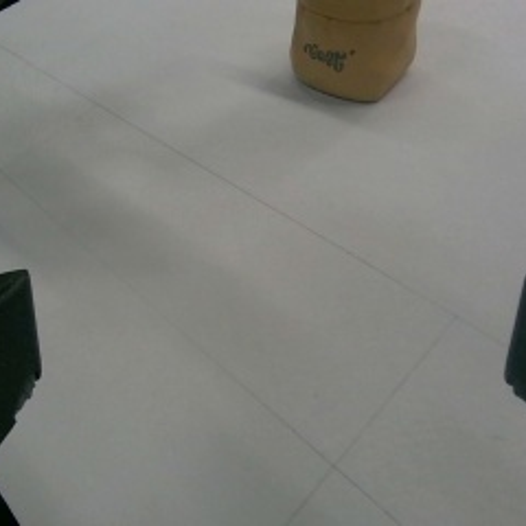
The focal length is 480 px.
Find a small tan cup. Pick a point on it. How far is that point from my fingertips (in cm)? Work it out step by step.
Where the fingertips would meet: at (264, 299), depth ≈ 11.2 cm
Small tan cup: at (351, 49), depth ≈ 29.6 cm
Forward = object depth − fingertip depth = 29.6 − 11.2 = 18.4 cm
Right of the fingertips ≈ 7.0 cm
Down from the fingertips ≈ -14.2 cm
Distance = √(forward² + right² + down²) = √(18.4² + 7.0² + (-14.2)²) = 24.3 cm
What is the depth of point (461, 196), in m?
0.266
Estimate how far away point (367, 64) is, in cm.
30.0
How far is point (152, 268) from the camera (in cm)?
27.4
